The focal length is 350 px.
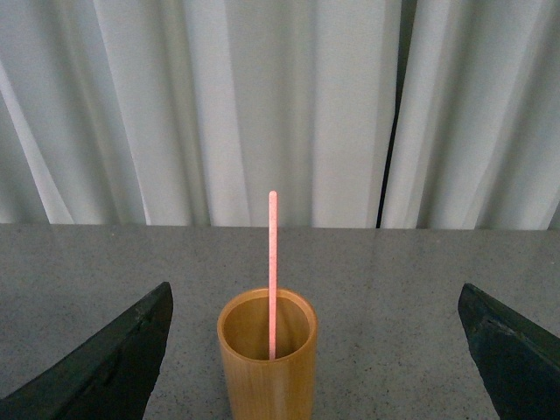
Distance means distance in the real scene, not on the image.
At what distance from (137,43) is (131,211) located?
1.108 ft

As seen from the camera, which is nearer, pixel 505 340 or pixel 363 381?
pixel 505 340

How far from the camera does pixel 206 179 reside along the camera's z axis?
63.2 centimetres

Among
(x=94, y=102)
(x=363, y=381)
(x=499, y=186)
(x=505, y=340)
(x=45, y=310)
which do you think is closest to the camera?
(x=505, y=340)

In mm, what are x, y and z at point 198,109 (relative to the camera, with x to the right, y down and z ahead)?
(-132, -168, 558)

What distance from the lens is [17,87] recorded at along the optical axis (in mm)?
512

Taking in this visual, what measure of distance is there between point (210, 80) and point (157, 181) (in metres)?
0.205

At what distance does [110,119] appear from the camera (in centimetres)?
60.4

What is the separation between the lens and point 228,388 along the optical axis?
291 mm

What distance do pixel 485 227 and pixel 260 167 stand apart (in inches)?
17.92

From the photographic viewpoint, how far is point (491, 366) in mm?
86

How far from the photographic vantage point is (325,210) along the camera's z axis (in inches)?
24.98

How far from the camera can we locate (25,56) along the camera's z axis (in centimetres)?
49.8

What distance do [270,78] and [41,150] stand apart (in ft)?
1.305

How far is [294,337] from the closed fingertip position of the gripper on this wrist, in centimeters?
23.8

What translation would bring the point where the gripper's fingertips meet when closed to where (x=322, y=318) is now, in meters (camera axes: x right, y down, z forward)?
(0.047, 0.113, 0.355)

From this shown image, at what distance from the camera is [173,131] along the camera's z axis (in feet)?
1.894

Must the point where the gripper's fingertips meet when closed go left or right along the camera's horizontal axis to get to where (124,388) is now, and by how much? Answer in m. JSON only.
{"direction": "left", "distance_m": 0.042}

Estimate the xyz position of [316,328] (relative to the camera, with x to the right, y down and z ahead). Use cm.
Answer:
(2.8, 9.0, 27.4)

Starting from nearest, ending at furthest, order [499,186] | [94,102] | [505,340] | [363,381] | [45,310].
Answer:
[505,340] < [363,381] < [45,310] < [94,102] < [499,186]

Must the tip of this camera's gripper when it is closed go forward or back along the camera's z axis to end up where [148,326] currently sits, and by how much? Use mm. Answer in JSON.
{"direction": "back", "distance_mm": 17}

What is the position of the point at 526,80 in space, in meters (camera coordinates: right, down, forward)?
(0.363, -0.198, 0.510)

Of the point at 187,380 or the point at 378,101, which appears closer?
the point at 187,380

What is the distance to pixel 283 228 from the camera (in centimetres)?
64.4

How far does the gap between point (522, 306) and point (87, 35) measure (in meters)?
0.747

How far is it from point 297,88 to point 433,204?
33.6 cm

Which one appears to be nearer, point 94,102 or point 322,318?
point 322,318
